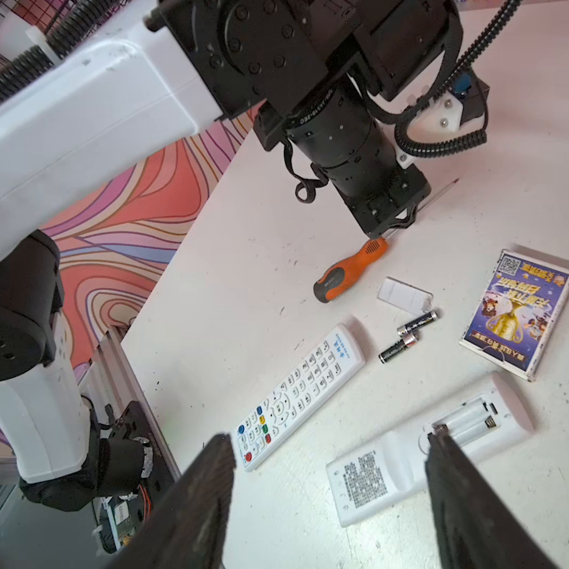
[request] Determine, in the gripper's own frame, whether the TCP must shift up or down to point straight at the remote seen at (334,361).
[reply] Down.
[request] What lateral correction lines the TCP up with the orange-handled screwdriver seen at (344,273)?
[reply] Right: 2.0 centimeters.
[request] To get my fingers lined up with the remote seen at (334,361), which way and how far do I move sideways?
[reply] Right: 0.7 centimeters.
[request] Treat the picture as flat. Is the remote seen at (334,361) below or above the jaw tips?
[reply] Above.
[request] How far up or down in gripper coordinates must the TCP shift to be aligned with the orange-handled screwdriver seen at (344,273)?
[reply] Down: 11.7 centimeters.
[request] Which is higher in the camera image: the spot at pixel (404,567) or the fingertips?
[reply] The fingertips.
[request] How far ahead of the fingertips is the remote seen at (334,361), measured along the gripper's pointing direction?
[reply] 22.1 centimeters.
